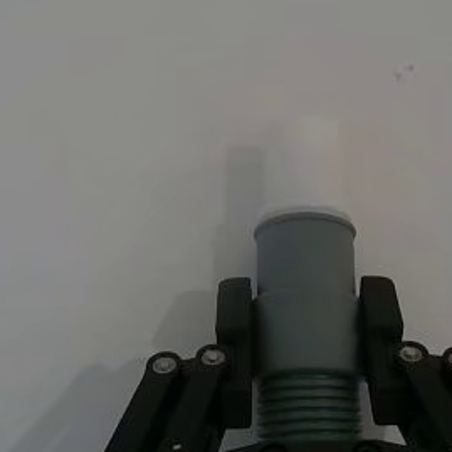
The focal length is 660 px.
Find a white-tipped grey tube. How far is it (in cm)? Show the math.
Location: (308, 350)
Edges: (258, 281), (354, 278)
Apparent span = sqrt((354 - 258)^2 + (281 - 278)^2) = 96 px
Actual span ≈ 2.4 cm
Depth = focal length * actual span / apparent span = 660 * 2.4 / 96 = 16.5 cm
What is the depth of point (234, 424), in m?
0.152
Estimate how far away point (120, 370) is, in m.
0.180
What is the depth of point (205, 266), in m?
0.196
